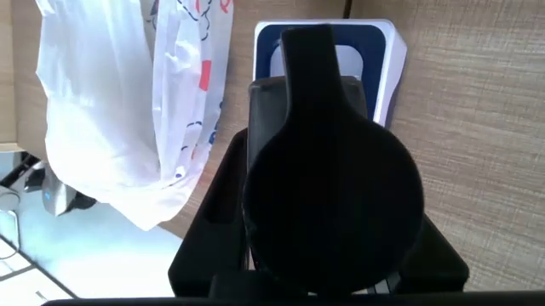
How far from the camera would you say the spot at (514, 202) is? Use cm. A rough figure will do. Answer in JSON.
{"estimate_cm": 18}
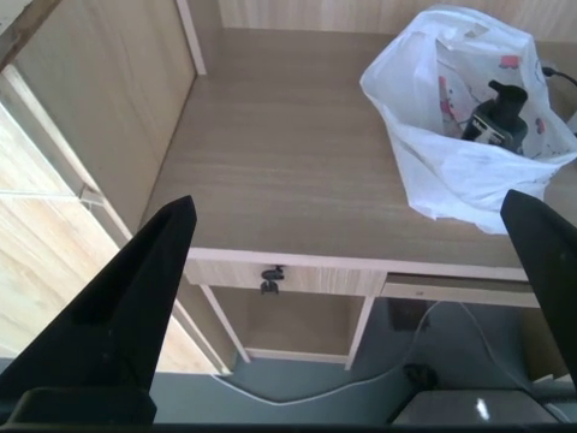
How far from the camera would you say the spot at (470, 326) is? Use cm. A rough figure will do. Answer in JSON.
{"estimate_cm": 109}
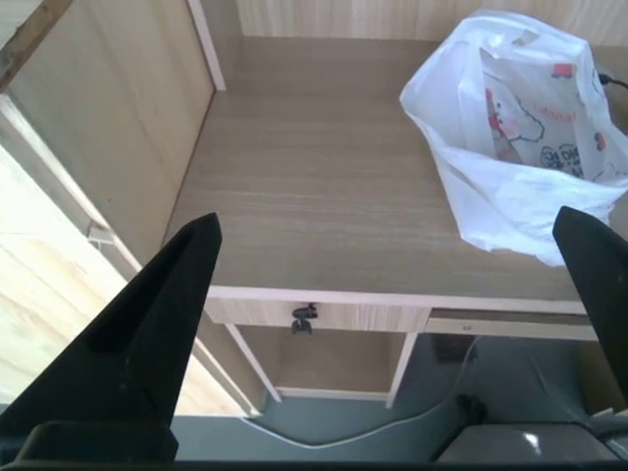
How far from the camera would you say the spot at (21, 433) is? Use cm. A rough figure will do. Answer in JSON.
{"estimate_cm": 7}
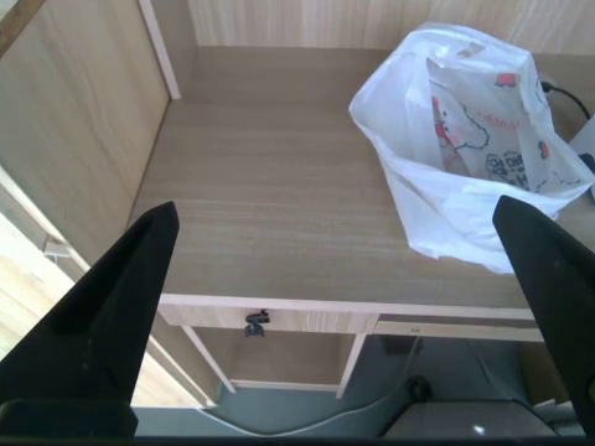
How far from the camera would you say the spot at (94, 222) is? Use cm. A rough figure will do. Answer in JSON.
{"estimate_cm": 42}
